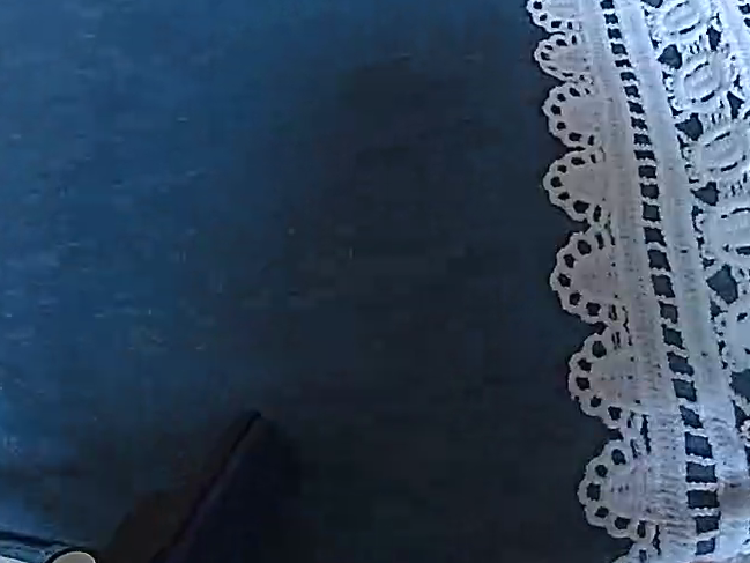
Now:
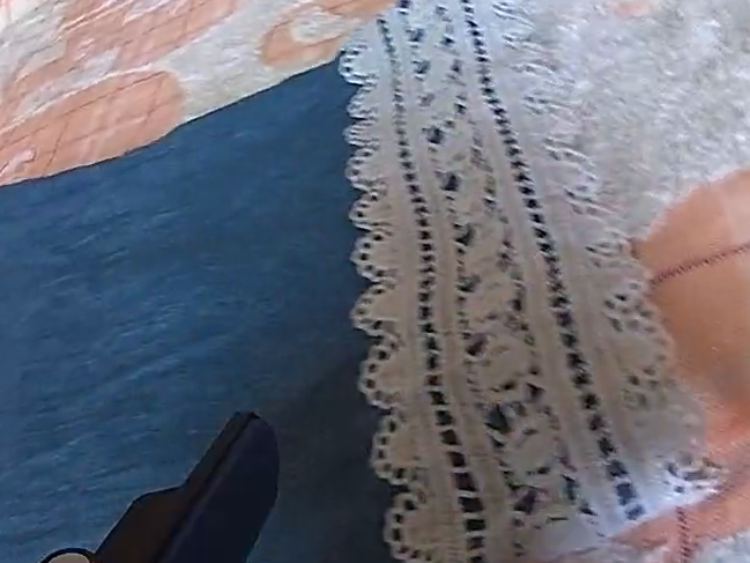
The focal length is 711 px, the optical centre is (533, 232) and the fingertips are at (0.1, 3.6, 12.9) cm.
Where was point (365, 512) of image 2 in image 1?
[551, 451]
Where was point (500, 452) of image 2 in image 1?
[746, 424]
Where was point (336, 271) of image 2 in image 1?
[507, 116]
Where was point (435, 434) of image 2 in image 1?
[663, 379]
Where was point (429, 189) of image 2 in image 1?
[640, 55]
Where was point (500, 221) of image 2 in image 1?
out of view
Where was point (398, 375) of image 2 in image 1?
[606, 281]
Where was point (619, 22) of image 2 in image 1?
out of view
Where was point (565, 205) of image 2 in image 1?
out of view
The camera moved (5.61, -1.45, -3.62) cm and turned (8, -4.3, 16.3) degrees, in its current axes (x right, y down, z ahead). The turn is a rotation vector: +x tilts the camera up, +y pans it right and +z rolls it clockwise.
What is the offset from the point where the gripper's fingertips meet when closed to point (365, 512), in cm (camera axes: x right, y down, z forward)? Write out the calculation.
Match in image 1: (551, 451)
Lens distortion: significant, but it mostly cancels in the depth
Without the rotation = (551, 451) rotated by (-8, 4.3, -16.3) degrees = (686, 543)
Shift in x = 686 − 365 = 321 px
Pixels from centre = 686 − 533 = 153 px
Depth = (focal length × move right − pixels from centre × move ahead) ÷ shift = (711 × 5.61 − 153 × (-3.62)) ÷ 321 = (3988.71 − (-553.86)) ÷ 321 = 4542.57 ÷ 321 = 14.2 cm
Right of the camera ≈ -3.6 cm
Down from the camera ≈ 6.0 cm
From the fingertips = (right, down, depth) − fingertips = (-3.6, 6.0, 14.2) − (0.1, 3.6, 12.9) = (-3.7, 2.4, 1.3) cm
Is that point where the fingertips would close? no
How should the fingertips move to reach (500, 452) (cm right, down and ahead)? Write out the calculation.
Match in image 1: (746, 424)
Lens distortion: significant, but it mostly cancels in the depth
Without the rotation = (746, 424) rotated by (-8, 4.3, -16.3) degrees = (880, 459)
Shift in x = 880 − 500 = 380 px
Pixels from centre = 880 − 533 = 347 px
Depth = (focal length × move right − pixels from centre × move ahead) ÷ shift = (711 × 5.61 − 347 × (-3.62)) ÷ 380 = (3988.71 − (-1256.14)) ÷ 380 = 5244.85 ÷ 380 = 13.8 cm
Right of the camera = (x − centre x) × depth ÷ focal length = (500 − 533) × 13.8 ÷ 711 = -0.6 cm
Down from the camera = (y − centre y) × depth ÷ focal length = (452 − 232) × 13.8 ÷ 711 = 4.3 cm
From the fingertips = (right, down, depth) − fingertips = (-0.6, 4.3, 13.8) − (0.1, 3.6, 12.9) = (-0.7, 0.7, 0.9) cm
Is that point where the fingertips would close? maybe
